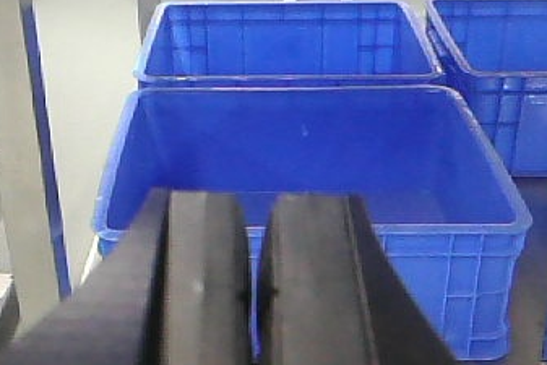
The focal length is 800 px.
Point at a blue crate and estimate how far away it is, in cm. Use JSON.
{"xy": [404, 146], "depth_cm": 104.6}
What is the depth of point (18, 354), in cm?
7.6
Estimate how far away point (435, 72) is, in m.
1.110
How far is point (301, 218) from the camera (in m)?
0.104
